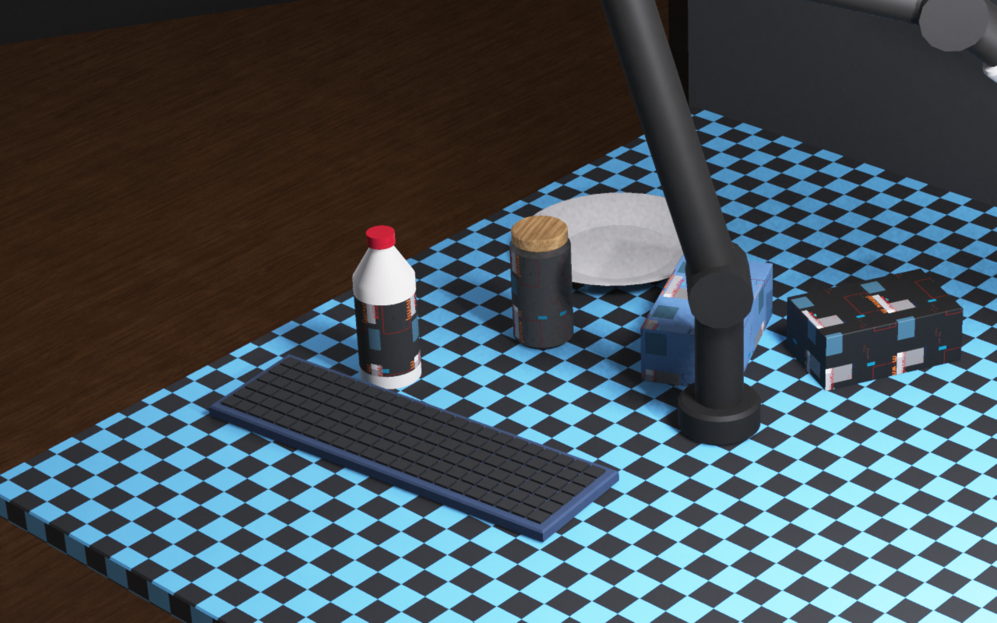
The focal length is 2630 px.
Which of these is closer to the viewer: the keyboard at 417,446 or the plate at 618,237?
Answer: The keyboard.
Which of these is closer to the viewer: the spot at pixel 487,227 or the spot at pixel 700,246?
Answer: The spot at pixel 700,246.
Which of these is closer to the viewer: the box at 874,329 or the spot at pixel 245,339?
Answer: The box at 874,329.
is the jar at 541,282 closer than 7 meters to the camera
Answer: Yes.
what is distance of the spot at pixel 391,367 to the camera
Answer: About 2.79 meters.
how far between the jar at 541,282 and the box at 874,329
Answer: About 0.36 meters.
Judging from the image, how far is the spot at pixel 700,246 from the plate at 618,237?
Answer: About 0.50 meters.
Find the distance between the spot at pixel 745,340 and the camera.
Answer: About 2.79 meters.
